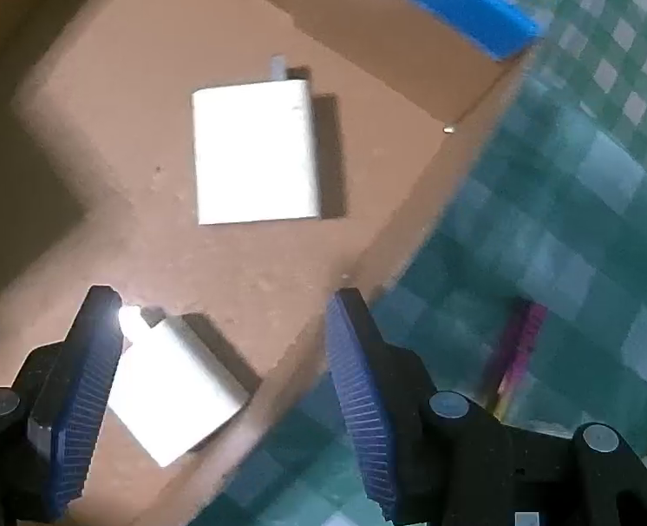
Are the camera and the spot at pixel (293,417) separated by more than 14 cm? (yes/no) Yes
Estimate depth: the spot at pixel (519,220). Give it in cm. Leave out the unit. 24.3
Roughly how far is the spot at pixel (416,305) from the spot at pixel (480,263) in the actual scene in cm? Leave out the unit. 3.5
Let me know the depth of the spot at pixel (8,318). Give it in cm. Leave out the unit. 24.0
How far from the camera would you say the spot at pixel (480,263) is in cm? Leave out the unit. 24.3
Depth of the spot at pixel (284,36) from the viewer in cm? Leave out the unit. 23.9
Find the real distance, not the image one, between the spot at pixel (8,318) and the spot at pixel (293,417). Give it in cm. Leave out the unit. 15.1
please estimate depth for the spot at pixel (416,305)
Give it in cm. Leave out the unit. 24.3
